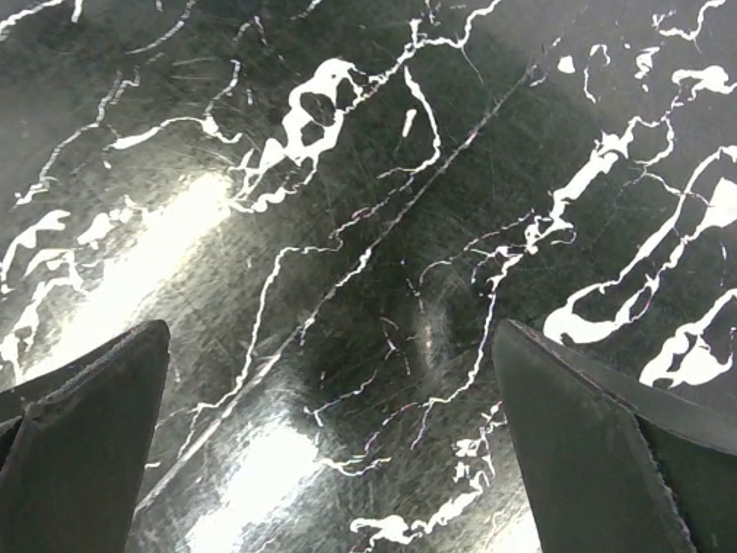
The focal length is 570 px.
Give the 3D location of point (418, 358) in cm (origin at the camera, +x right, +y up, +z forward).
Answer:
(1.8, -3.1, 21.9)

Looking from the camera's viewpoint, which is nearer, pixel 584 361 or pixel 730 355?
pixel 584 361

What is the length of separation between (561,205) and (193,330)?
0.488ft

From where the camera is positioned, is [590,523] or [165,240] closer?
[590,523]

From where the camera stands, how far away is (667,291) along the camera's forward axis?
8.68 inches

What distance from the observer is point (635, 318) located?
0.722 ft

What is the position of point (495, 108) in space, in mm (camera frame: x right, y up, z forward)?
(49, 65, 222)

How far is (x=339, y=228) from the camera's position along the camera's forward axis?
22.0 centimetres

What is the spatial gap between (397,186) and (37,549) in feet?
0.552

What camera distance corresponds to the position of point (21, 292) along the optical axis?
0.217m

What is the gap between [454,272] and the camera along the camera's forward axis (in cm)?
22.0

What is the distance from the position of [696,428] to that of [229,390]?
0.169 meters

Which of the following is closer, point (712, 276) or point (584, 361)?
point (584, 361)

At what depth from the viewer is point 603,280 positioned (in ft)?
0.723

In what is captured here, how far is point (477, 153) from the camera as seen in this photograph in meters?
0.221

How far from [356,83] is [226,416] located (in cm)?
13.8

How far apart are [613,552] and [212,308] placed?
6.43 inches

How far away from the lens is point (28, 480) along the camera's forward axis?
81mm

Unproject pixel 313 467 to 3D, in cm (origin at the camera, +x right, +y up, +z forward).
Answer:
(-2.1, -7.2, 21.7)

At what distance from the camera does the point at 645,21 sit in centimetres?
22.4

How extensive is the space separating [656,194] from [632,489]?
16.6 centimetres
